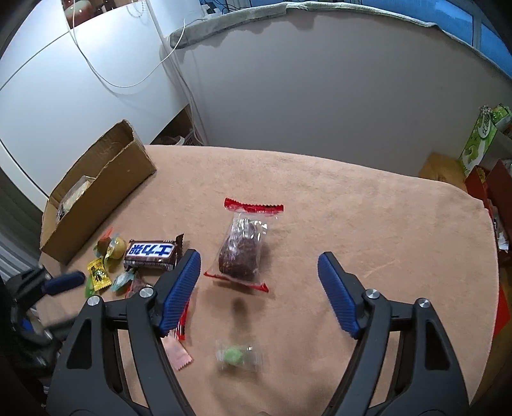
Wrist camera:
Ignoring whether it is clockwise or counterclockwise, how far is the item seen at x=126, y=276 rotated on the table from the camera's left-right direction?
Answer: 21°
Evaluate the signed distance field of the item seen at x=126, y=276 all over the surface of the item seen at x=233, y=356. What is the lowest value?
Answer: 121mm
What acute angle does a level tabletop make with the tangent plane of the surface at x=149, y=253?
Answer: 7°
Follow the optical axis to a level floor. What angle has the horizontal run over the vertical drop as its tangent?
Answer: 35°
